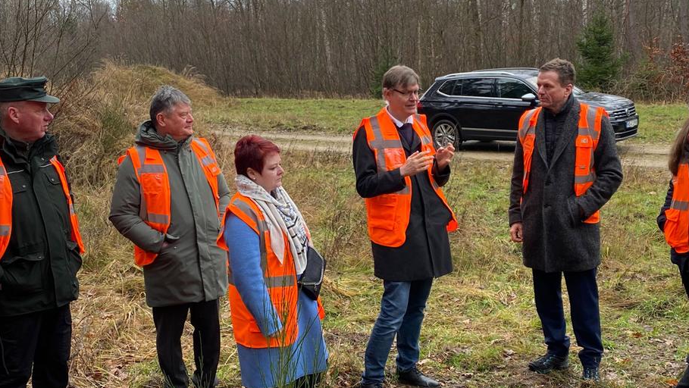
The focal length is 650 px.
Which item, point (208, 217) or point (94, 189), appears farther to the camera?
point (94, 189)

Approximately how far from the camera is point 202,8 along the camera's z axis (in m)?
35.4

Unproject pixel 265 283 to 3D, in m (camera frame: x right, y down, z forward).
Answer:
(-0.35, 0.39, 2.88)

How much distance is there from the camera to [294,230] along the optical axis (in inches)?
118

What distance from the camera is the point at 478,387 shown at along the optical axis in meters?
4.35

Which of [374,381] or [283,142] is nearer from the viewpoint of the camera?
[374,381]

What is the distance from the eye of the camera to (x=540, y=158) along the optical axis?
418 cm

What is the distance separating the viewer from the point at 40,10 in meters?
7.35

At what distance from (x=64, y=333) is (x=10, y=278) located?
477 millimetres

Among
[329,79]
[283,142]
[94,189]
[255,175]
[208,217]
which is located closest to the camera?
[255,175]

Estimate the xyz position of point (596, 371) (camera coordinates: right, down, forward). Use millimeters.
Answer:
(1595, 1118, 4258)

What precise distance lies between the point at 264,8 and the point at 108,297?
2916 centimetres

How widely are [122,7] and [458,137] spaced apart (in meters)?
31.2

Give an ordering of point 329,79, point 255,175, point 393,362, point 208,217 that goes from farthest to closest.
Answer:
point 329,79, point 393,362, point 208,217, point 255,175

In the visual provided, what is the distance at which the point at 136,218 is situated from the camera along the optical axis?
3.66 meters

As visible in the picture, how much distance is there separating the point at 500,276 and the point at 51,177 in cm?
460

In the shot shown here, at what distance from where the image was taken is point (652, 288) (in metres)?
6.10

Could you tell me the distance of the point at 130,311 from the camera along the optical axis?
18.5ft

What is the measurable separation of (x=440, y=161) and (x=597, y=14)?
20.7 metres

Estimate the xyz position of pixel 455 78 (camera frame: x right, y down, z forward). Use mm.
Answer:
(2456, -2561, 14332)

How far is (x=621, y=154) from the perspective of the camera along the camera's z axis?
12232mm

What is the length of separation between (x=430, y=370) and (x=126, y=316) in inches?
102

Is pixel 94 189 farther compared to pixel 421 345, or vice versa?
pixel 94 189
